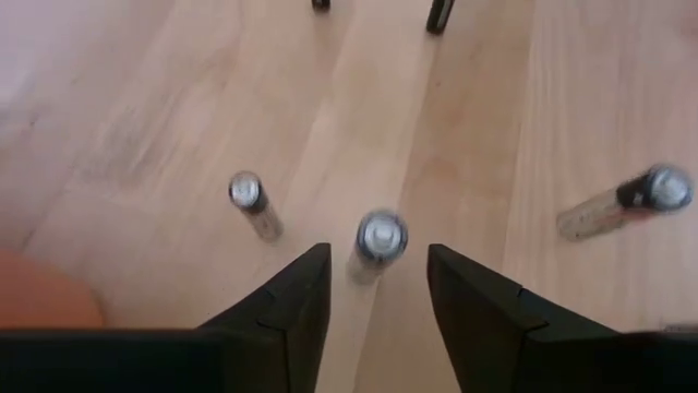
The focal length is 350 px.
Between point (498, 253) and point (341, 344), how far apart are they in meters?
0.072

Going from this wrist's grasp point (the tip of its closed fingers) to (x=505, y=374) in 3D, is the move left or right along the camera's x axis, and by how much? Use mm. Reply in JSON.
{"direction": "right", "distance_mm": 19}

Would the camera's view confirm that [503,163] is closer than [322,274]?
No

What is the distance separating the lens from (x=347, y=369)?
0.128 m

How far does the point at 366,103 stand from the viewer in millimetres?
168

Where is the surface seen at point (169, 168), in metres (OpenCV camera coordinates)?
(-0.080, -0.014, 0.154)

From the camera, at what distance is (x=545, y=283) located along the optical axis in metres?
0.141

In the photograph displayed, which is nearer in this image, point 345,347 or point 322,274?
point 322,274

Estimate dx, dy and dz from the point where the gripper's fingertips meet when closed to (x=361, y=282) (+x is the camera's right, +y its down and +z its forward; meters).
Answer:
(-0.006, 0.013, 0.029)

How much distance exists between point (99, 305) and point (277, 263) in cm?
6.8

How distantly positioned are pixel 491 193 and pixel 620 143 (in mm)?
70

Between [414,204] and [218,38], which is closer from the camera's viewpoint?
[414,204]

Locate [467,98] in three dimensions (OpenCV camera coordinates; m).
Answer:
(0.056, -0.049, 0.171)

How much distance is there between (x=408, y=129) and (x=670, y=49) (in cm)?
15.1

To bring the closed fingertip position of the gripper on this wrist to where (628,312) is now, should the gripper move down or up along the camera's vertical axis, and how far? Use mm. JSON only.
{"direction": "down", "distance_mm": 25}

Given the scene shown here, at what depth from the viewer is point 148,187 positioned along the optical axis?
0.493 feet

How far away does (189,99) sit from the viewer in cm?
16.6

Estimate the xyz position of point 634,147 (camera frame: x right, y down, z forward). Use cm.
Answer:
(13.2, -2.5, 16.4)

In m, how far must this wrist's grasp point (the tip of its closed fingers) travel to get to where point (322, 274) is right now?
0.028

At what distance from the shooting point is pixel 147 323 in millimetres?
131

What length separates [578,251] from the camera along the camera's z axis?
0.478ft

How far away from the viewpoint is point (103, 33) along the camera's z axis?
0.178 meters

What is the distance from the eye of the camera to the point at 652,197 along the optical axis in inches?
4.13

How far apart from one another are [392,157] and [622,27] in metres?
0.152

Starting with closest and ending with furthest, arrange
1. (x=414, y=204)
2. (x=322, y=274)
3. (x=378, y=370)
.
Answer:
(x=322, y=274) → (x=378, y=370) → (x=414, y=204)

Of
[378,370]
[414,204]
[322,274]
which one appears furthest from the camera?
[414,204]

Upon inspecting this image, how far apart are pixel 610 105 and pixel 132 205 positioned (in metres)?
0.225
